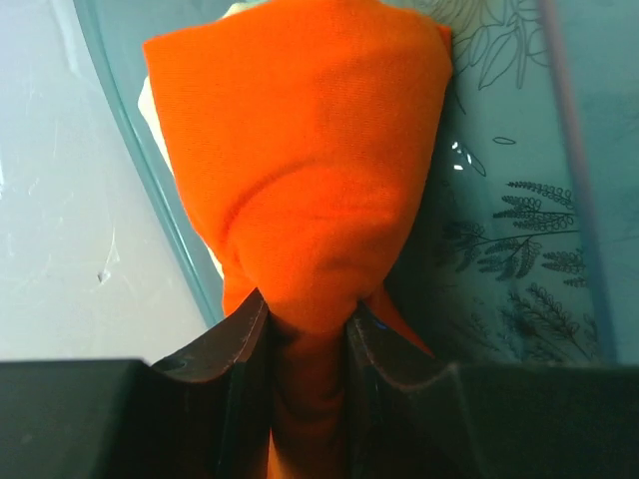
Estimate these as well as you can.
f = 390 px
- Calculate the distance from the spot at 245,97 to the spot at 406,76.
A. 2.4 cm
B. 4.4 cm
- B.
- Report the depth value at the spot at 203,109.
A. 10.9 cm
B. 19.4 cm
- A.
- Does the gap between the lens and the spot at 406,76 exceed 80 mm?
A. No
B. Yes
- B.
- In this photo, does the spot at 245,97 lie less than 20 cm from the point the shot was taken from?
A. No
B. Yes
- B.
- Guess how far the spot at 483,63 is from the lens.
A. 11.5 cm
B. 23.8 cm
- A.
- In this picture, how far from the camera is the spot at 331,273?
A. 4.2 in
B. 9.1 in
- A.
